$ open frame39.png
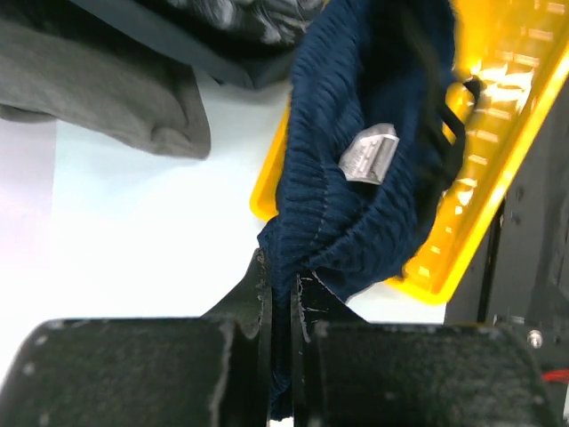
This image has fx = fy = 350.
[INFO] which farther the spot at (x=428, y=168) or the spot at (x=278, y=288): the spot at (x=428, y=168)
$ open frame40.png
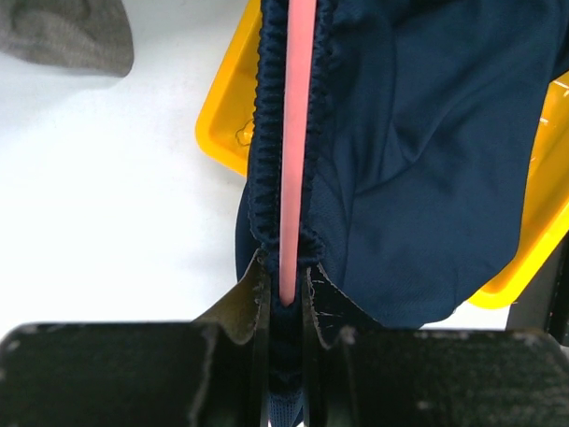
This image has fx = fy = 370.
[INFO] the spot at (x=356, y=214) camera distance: 9.6 inches
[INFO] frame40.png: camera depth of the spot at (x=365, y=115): 8.8 inches
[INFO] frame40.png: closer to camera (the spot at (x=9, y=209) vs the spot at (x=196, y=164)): the spot at (x=196, y=164)
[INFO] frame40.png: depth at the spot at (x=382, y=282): 9.4 inches
